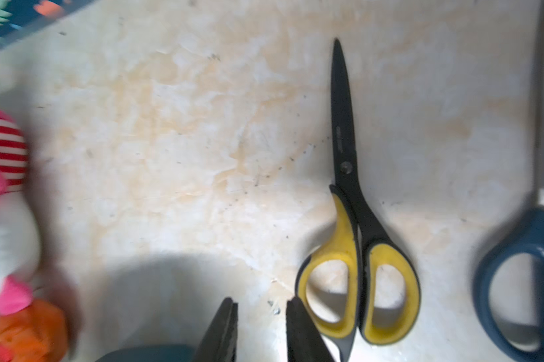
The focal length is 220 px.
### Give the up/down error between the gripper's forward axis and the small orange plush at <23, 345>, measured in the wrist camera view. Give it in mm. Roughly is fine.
Down: 100 millimeters.

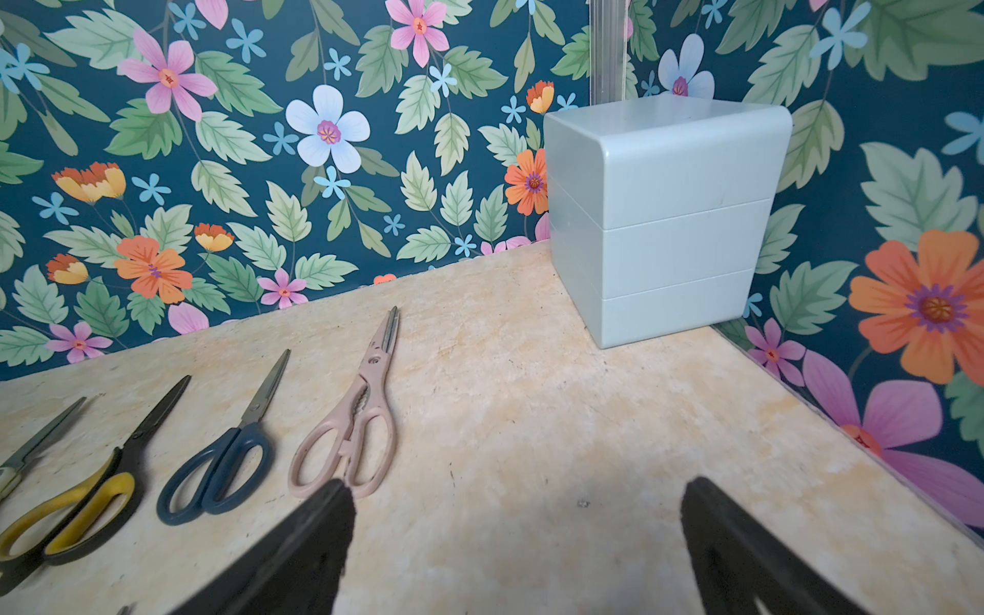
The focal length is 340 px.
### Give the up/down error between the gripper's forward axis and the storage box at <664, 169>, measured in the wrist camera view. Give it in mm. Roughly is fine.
Up: 58 millimeters.

